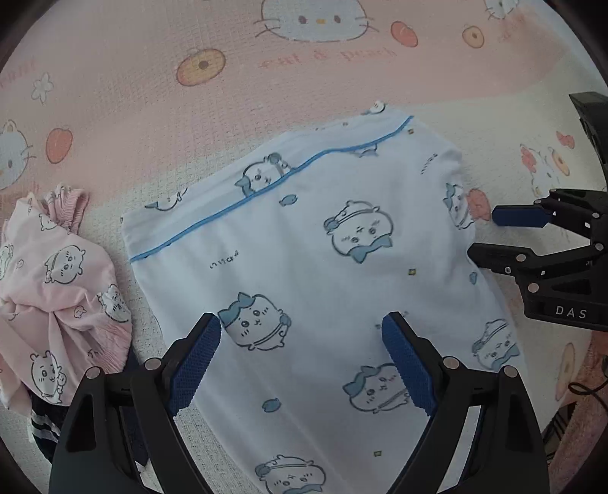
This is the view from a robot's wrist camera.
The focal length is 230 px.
Question: camera to the spot at (160, 184) distance pls
Use a full sentence.
Answer: The depth of the spot at (160, 184) is 19 centimeters.

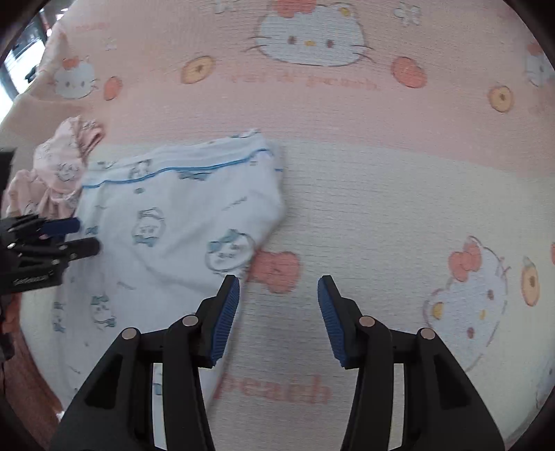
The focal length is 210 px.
Question: camera to the spot at (305, 111) distance pls
Use a full sentence.
Answer: The depth of the spot at (305, 111) is 16 centimeters.

